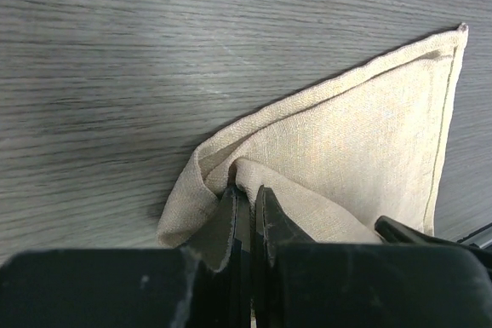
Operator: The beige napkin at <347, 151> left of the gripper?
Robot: Nope.
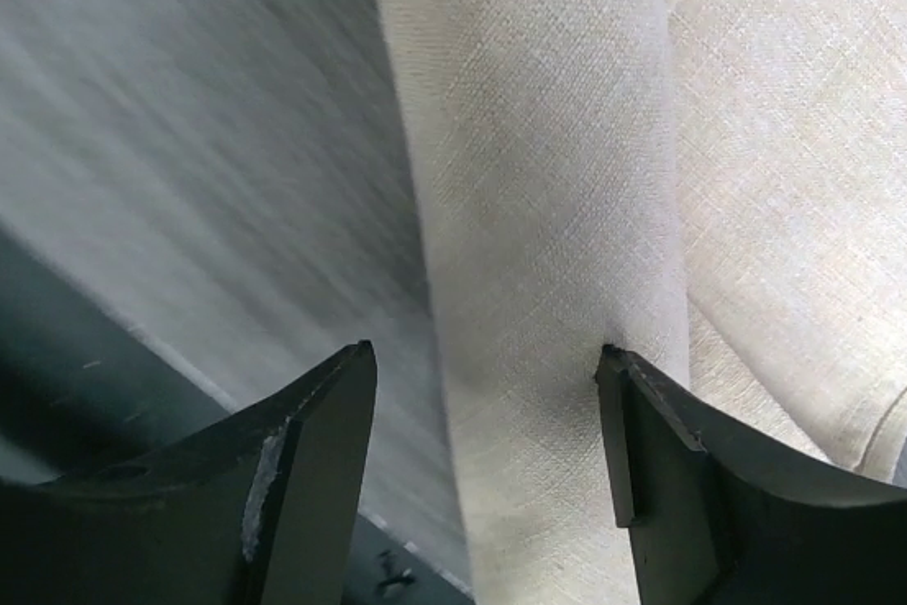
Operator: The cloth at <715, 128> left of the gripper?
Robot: Nope.
